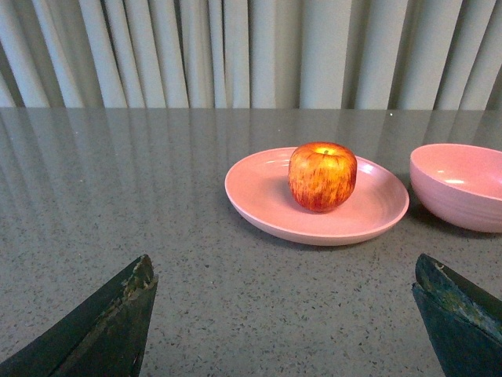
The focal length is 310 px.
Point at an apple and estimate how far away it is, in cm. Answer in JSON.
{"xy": [323, 166], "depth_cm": 29.2}
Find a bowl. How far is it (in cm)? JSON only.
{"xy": [456, 177], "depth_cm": 37.3}
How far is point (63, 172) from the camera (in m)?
0.427
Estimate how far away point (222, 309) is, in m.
0.227
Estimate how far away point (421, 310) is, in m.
0.094
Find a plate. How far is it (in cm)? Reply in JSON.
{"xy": [256, 188], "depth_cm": 36.9}
